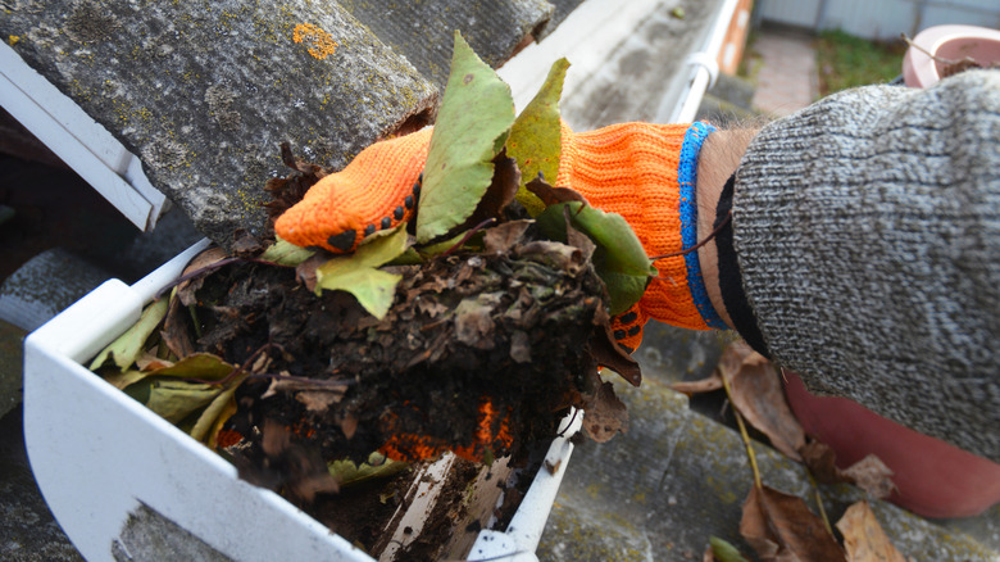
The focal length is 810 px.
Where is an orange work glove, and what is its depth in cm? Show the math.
Pixel: (586, 166)
Endpoints: (286, 212), (694, 216)
Apparent size = √((694 − 286)² + (216 − 212)²) = 408 px
True size ≈ 17.6 cm
Distance = focal length × true size ÷ apparent size = 810 × 17.6 ÷ 408 = 34.9 cm
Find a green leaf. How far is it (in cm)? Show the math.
Pixel: (463, 143)
Endpoints: (440, 235), (483, 63)
Apparent size = √((483 − 440)² + (235 − 63)²) = 177 px
True size ≈ 6.5 cm
Distance = focal length × true size ÷ apparent size = 810 × 6.5 ÷ 177 = 29.7 cm
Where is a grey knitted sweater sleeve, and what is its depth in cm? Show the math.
Pixel: (882, 252)
Endpoints: (851, 90), (917, 429)
Apparent size = √((917 − 851)² + (429 − 90)²) = 345 px
True size ≈ 11.9 cm
Distance = focal length × true size ÷ apparent size = 810 × 11.9 ÷ 345 = 27.9 cm
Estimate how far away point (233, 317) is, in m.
0.302
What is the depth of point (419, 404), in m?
0.286
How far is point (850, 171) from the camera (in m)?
0.287
